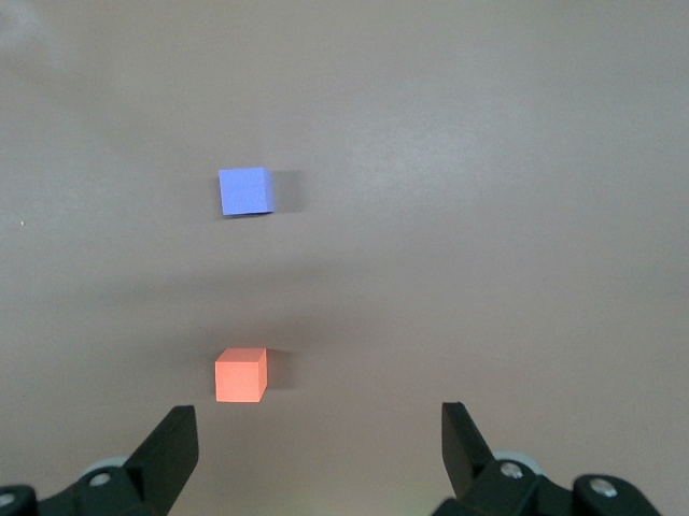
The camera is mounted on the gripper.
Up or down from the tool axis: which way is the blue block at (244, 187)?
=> up
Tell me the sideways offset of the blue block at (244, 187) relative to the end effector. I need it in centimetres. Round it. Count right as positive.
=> -12
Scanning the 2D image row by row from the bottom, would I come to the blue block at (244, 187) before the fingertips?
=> no
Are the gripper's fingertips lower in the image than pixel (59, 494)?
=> no
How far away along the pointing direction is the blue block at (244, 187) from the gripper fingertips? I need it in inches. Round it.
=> 16
